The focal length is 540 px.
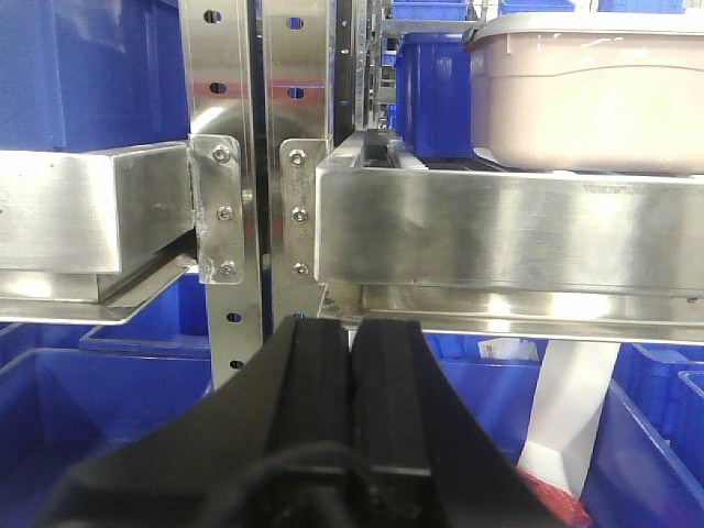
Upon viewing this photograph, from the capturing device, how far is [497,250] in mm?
305

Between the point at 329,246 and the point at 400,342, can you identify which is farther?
the point at 329,246

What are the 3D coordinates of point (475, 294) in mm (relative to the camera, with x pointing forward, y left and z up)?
(312, -78, -29)

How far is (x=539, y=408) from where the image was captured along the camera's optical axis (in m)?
0.908

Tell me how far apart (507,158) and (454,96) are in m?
0.392

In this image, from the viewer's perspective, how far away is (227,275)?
1.480ft

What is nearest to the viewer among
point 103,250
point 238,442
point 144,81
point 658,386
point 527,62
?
point 238,442

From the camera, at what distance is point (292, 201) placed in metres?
0.433

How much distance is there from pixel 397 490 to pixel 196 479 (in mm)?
24

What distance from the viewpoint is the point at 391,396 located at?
0.273 feet

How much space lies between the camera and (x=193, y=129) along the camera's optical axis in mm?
409

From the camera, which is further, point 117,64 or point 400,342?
point 117,64

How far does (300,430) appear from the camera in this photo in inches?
2.89

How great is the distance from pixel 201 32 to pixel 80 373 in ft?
2.467

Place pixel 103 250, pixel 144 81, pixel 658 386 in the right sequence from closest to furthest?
pixel 103 250 → pixel 144 81 → pixel 658 386

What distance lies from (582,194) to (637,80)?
0.148m

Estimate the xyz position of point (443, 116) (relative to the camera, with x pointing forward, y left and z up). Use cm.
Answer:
(77.1, -14.8, 17.9)

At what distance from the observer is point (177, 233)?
1.344 feet

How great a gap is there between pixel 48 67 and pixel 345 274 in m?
0.297

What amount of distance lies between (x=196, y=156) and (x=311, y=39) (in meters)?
0.120

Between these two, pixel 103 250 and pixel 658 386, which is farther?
pixel 658 386

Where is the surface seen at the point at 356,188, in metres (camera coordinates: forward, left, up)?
(0.293, -0.010, 0.029)

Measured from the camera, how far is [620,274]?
308mm
